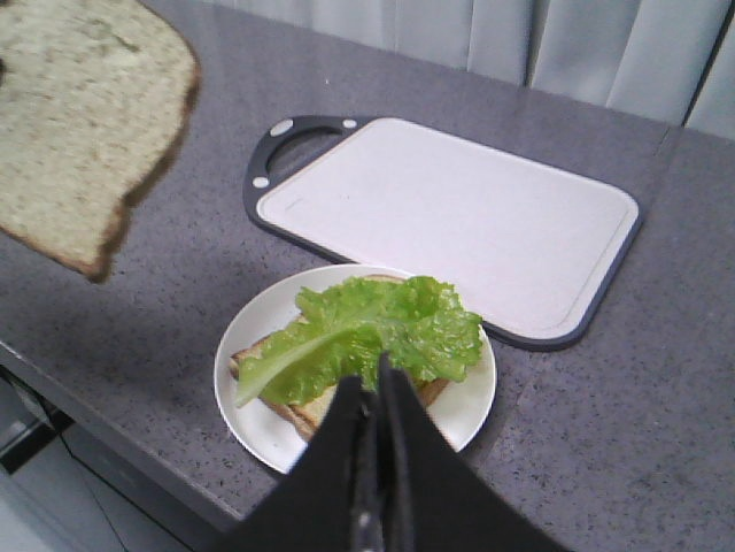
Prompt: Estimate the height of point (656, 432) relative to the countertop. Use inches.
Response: 0.0 inches.

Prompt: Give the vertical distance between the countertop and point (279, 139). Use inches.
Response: 0.6 inches.

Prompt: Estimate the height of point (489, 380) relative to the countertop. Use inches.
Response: 0.8 inches.

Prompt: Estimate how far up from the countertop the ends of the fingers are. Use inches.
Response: 8.4 inches.

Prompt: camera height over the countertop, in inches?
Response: 12.3 inches.

